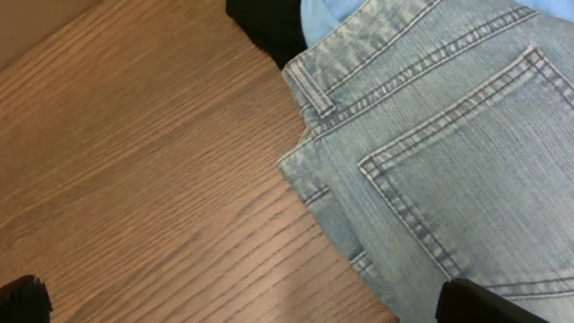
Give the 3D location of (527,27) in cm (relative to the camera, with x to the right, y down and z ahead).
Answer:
(15.0, -8.5, 27.5)

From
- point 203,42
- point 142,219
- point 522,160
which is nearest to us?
point 522,160

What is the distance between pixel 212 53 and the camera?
36.6 cm

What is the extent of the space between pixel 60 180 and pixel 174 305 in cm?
15.5

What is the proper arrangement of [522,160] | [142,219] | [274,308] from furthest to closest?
[142,219], [274,308], [522,160]

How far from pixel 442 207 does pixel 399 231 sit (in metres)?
0.031

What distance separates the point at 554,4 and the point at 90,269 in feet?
1.298

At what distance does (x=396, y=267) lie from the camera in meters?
0.281

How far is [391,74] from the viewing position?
0.936 feet

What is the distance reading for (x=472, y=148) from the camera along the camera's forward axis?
269 mm

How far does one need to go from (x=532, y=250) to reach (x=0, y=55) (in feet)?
1.557

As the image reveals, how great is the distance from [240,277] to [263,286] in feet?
0.062

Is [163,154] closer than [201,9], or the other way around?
[163,154]

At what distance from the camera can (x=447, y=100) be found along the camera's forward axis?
274 mm

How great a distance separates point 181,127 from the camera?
35.3 cm

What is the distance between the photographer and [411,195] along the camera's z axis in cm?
27.8

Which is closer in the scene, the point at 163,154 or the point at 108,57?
the point at 163,154

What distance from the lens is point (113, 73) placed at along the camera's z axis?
1.227ft

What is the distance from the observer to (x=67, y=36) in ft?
1.280

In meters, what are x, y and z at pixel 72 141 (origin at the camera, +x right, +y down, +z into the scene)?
(-0.198, -0.018, 0.364)

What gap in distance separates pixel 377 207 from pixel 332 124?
0.206ft

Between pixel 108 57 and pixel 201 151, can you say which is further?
pixel 108 57

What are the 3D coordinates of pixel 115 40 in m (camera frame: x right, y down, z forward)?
(-0.165, -0.117, 0.382)
